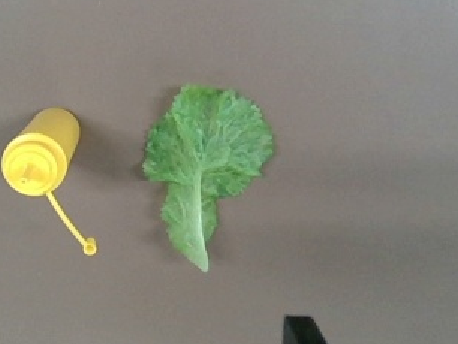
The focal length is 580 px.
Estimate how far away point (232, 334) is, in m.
0.60
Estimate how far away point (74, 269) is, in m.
0.58
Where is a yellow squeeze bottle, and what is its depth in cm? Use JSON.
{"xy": [38, 156], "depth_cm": 41.2}
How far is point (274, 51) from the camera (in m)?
0.55
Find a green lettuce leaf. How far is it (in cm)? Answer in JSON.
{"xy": [210, 145], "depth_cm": 54.6}
